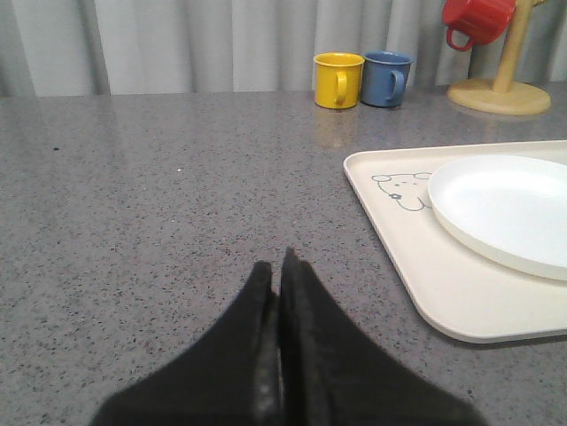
(1) Could you estimate how far the point at x=385, y=201 is from the camera?
Solution: 43.1 cm
(2) Is the point at x=249, y=245 farther from the camera than the point at x=372, y=114, or is it the other way around?
Solution: the point at x=372, y=114
(3) What depth does the camera see the point at x=295, y=150 at?
Solution: 54.1 cm
(4) depth from camera for the point at x=45, y=80
Solution: 70.2 cm
(5) how far is the point at x=349, y=46 from the point at x=385, y=201 in real life
Solution: 39.7 cm
(6) Report the depth value at the point at x=349, y=46.
Solution: 73.5 cm
(7) Depth reading at the point at x=436, y=104?
Solution: 69.5 cm
